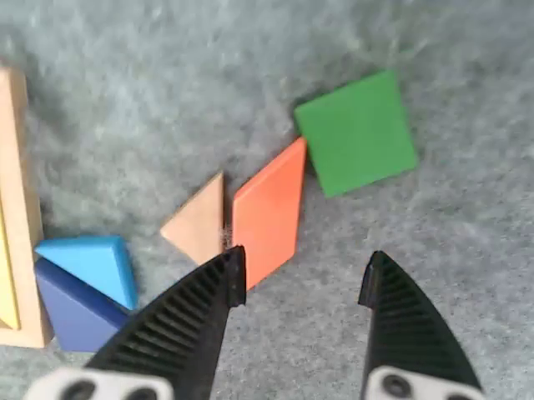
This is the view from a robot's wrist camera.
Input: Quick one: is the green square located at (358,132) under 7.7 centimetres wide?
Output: yes
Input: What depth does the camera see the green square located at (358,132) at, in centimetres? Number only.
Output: 13.6
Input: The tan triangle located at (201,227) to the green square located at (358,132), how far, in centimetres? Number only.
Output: 7.1
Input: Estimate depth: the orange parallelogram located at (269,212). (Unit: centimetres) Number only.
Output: 14.8
